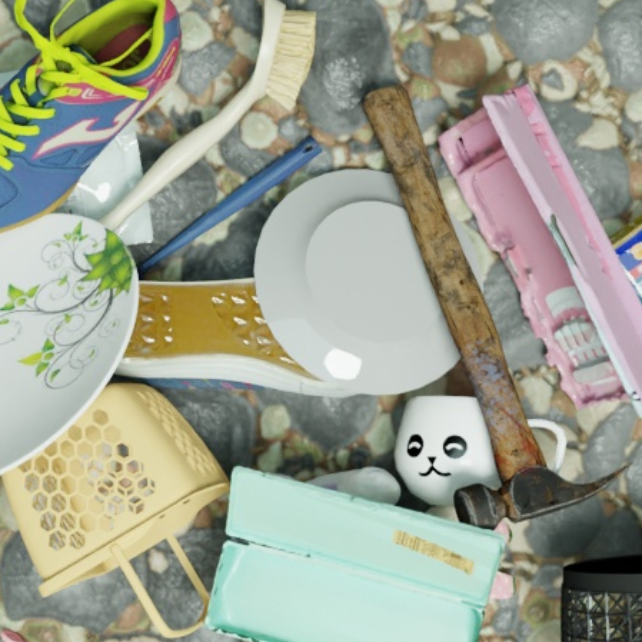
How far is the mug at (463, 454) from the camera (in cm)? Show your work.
Opposite edges: (394, 451), (567, 451)
Physical span across the view ≈ 12.3 cm
Apparent span = 567 - 394 = 173 px
Focal length ≈ 1310 px
Distance = focal length × physical span / apparent span = 1310 × 12.3 / 173 = 93.1 cm
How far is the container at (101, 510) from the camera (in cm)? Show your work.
Opposite edges: (155, 389), (155, 630)
Physical span across the view ≈ 16.8 cm
Apparent span = 630 - 389 = 241 px
Distance = focal length × physical span / apparent span = 1310 × 16.8 / 241 = 91.3 cm
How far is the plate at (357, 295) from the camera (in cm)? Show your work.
Opposite edges: (307, 180), (387, 395)
Physical span across the view ≈ 16.6 cm
Apparent span = √((387 - 307)² + (395 - 180)²) = 229 px
Distance = focal length × physical span / apparent span = 1310 × 16.6 / 229 = 95.0 cm
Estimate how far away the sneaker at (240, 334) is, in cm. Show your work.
Opposite edges: (117, 371), (356, 392)
Physical span across the view ≈ 17.6 cm
Apparent span = √((356 - 117)² + (392 - 371)²) = 240 px
Distance = focal length × physical span / apparent span = 1310 × 17.6 / 240 = 96.1 cm
